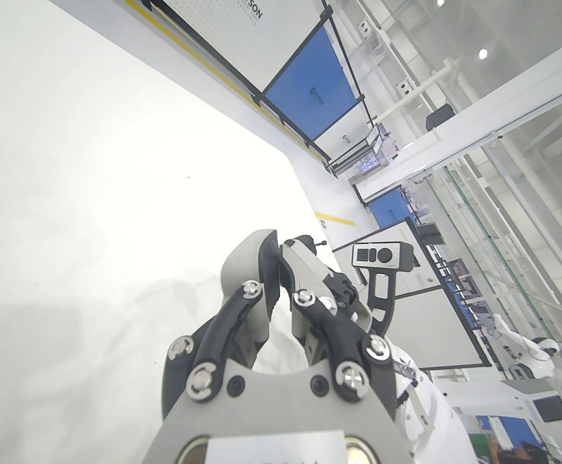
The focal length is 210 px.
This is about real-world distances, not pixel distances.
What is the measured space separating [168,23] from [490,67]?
4595 mm

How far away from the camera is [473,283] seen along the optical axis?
11.459ft

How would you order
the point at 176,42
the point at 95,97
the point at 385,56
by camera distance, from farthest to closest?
the point at 385,56
the point at 176,42
the point at 95,97

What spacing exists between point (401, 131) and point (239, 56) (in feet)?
12.611

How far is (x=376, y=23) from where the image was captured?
3773mm

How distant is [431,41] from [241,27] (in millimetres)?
4240

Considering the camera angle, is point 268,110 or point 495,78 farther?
point 495,78

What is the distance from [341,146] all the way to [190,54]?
9.555ft

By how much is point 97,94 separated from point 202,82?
1675 mm

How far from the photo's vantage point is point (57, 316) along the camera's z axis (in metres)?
0.141

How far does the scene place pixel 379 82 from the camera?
161.14 inches

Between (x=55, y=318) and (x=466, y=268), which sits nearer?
(x=55, y=318)

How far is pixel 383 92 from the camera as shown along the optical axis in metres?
4.105

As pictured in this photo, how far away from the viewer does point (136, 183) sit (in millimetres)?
230

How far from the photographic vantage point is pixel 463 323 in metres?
0.769

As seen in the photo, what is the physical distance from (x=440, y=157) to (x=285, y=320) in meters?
3.890

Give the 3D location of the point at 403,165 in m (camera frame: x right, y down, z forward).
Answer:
(2.133, -1.329, 3.329)

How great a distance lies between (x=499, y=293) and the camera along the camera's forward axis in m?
3.362

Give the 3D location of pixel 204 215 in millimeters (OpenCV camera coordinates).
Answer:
(-106, -42, 290)

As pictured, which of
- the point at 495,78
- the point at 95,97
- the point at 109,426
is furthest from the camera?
the point at 495,78

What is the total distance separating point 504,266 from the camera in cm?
344.3

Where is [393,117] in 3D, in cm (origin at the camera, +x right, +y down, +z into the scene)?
(246.8, -269.5, 416.8)

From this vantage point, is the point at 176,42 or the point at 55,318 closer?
the point at 55,318
